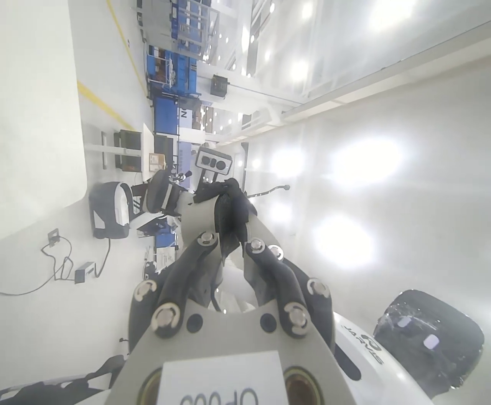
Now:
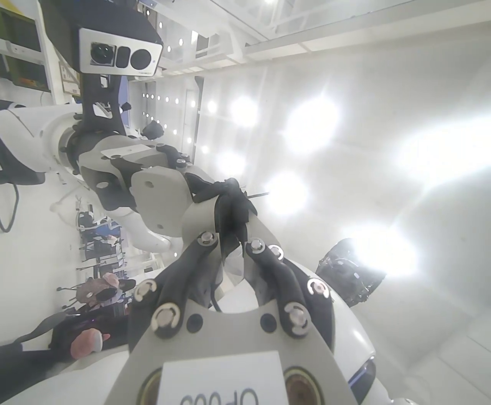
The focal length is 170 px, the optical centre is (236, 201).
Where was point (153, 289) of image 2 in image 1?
on the gripper
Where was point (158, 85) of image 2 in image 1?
hidden
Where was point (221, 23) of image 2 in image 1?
[260, 103]
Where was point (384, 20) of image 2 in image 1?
[420, 62]
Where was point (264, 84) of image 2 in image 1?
[303, 138]
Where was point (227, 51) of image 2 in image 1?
[266, 120]
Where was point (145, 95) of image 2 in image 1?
hidden
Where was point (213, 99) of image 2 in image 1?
[257, 157]
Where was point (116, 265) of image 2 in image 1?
hidden
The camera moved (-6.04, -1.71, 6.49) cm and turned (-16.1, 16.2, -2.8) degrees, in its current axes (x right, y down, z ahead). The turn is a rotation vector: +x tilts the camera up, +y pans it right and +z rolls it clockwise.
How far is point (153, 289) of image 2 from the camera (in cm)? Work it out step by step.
Match in image 1: it moves with the camera, so can't triangulate
Estimated depth ≈ 7.0 cm
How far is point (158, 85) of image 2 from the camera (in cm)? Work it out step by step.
Match in image 1: hidden, so can't triangulate
Estimated depth ≈ 648.2 cm
